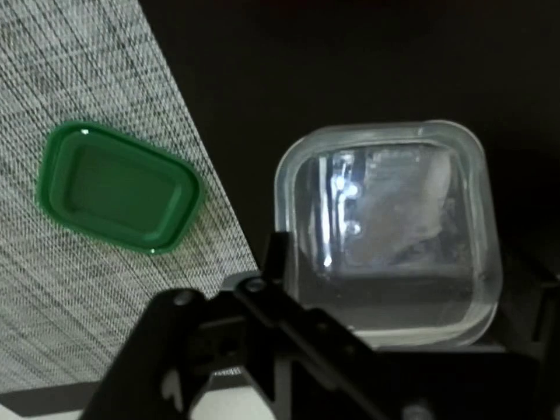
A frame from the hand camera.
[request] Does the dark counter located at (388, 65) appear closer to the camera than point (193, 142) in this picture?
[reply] yes
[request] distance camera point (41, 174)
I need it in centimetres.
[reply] 26.4 centimetres
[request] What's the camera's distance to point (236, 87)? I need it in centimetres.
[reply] 22.8 centimetres
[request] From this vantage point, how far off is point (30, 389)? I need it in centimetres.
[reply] 46.0 centimetres
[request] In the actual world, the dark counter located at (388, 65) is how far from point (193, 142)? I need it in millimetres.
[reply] 116 millimetres
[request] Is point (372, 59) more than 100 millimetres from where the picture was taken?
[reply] yes
